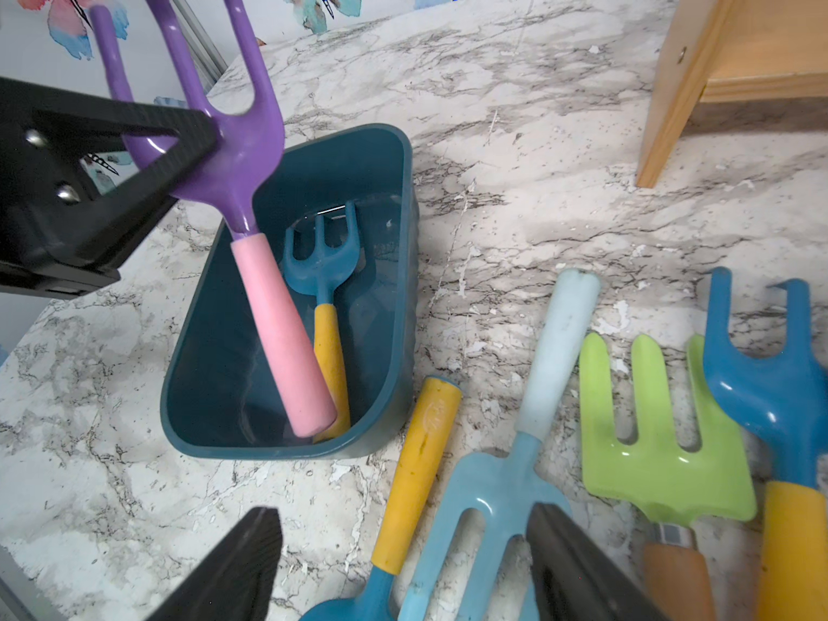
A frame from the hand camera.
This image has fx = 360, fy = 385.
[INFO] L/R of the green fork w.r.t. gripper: Right.
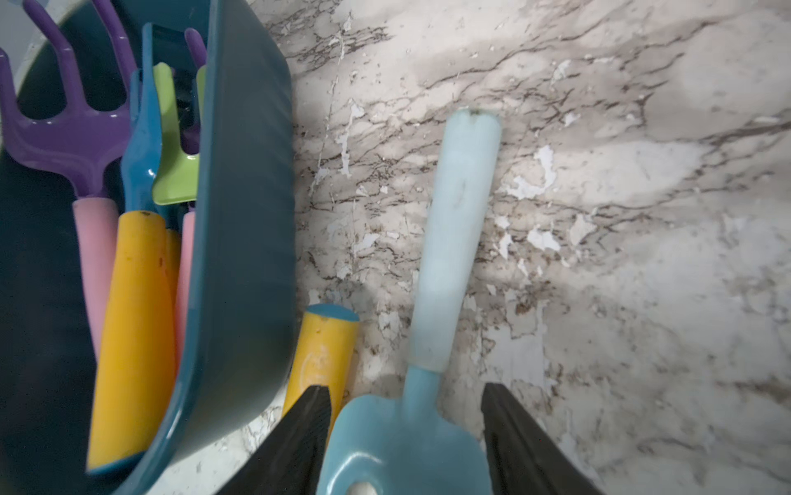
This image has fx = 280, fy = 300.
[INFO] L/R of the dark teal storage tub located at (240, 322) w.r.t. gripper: Left.
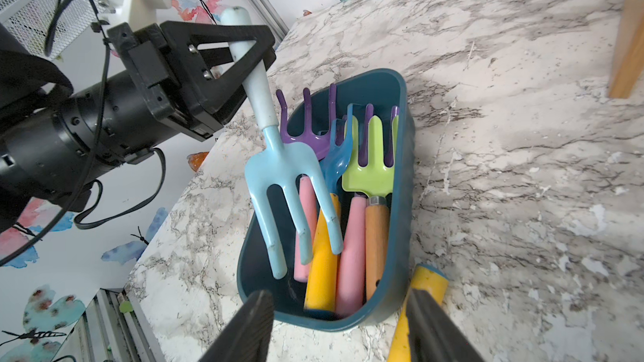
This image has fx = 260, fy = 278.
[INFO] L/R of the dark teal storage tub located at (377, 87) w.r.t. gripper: Right.
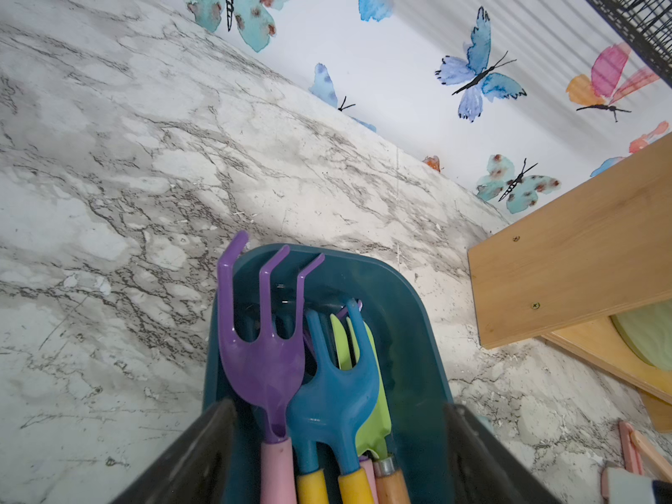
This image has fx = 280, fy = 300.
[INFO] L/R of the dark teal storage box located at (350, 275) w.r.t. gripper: Right.
